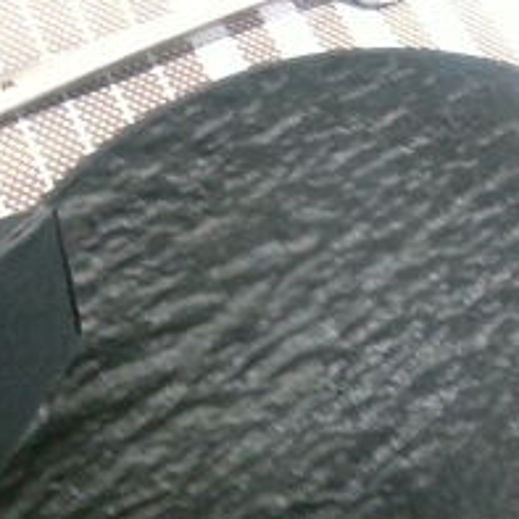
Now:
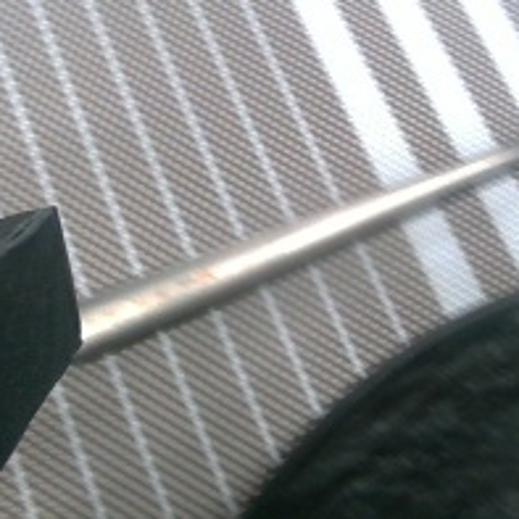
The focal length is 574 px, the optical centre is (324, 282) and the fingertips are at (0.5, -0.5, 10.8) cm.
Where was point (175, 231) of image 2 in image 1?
out of view
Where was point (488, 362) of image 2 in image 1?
[241, 123]
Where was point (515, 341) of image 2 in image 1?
[265, 104]
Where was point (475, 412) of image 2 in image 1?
[232, 166]
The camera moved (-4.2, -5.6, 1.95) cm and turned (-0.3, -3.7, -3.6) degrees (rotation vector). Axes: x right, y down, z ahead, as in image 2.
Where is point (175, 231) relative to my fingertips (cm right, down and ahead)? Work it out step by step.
Match in image 1: out of view, so can't triangulate
Estimated depth ~ 13.8 cm
Right of the camera = (x - centre x) * depth / focal length = (175 - 324) * 13.8 / 574 = -3.6 cm
Down from the camera = (y - centre y) * depth / focal length = (231 - 282) * 13.8 / 574 = -1.2 cm
From the fingertips = (right, down, depth) - fingertips = (-3.6, -1.2, 13.8) - (0.5, -0.5, 10.8) = (-4.1, -0.7, 3.0) cm
Between the fingers? no
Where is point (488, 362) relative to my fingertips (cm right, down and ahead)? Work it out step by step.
Match in image 1: (241, 123)
Lens distortion: small
With the camera's turn undone = (241, 123) rotated by (0.3, 3.7, 3.6) degrees = (289, 117)
Parallax in y = 117 - 362 = -245 px
Pixels from centre = 117 - 282 = -165 px
Depth = (focal length * move down - pixels from centre * move ahead) / parallax = (574 * (-5.6) - (-165) * 1.95) / (-245) = (-3214.4 - (-321.75)) / (-245) = -2892.65 / (-245) = 11.8 cm
Right of the camera = (x - centre x) * depth / focal length = (488 - 324) * 11.8 / 574 = 3.4 cm
Down from the camera = (y - centre y) * depth / focal length = (362 - 282) * 11.8 / 574 = 1.6 cm
From the fingertips = (right, down, depth) - fingertips = (3.4, 1.6, 11.8) - (0.5, -0.5, 10.8) = (2.9, 2.1, 1.0) cm
Between the fingers? no
